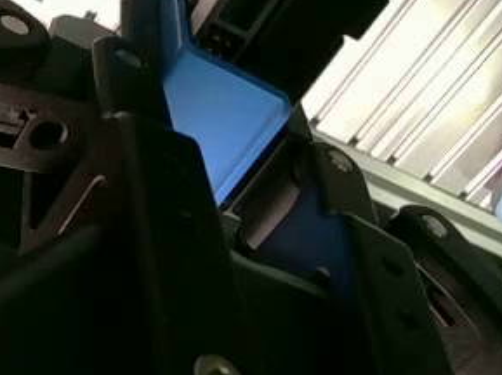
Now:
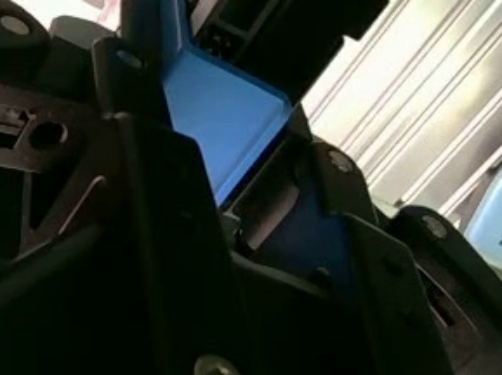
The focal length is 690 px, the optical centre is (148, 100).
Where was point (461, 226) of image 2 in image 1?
[492, 201]
